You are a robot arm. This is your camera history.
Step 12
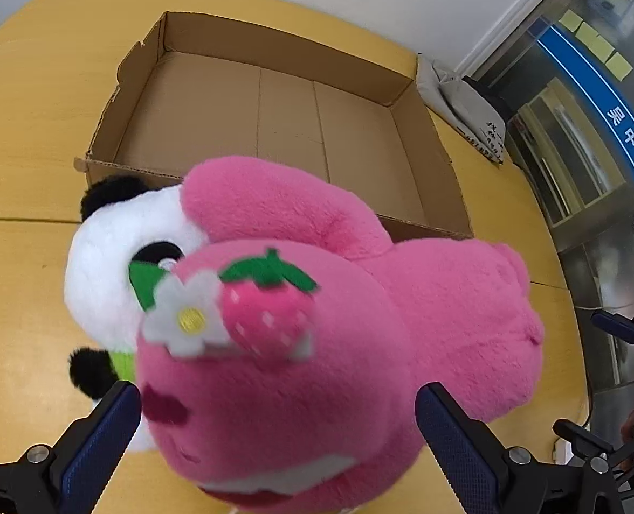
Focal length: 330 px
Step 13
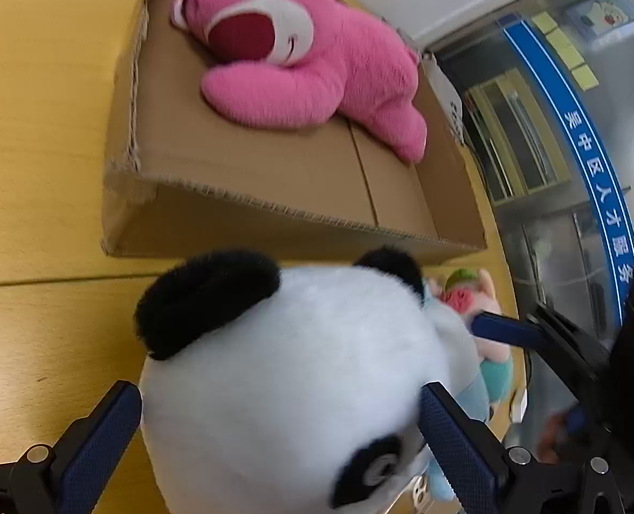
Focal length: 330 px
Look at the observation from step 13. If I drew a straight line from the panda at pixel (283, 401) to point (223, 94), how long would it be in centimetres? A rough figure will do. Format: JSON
{"answer_cm": 24}
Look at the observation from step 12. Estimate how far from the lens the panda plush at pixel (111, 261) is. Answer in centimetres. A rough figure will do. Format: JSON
{"answer_cm": 16}
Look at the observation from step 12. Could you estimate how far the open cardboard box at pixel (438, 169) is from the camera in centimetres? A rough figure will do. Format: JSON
{"answer_cm": 47}
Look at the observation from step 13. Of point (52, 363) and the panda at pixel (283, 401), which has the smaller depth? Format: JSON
{"answer": "panda at pixel (283, 401)"}
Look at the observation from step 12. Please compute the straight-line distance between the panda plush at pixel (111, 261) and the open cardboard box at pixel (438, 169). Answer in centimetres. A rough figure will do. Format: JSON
{"answer_cm": 46}
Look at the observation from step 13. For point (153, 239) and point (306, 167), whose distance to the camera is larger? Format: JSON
{"answer": "point (306, 167)"}
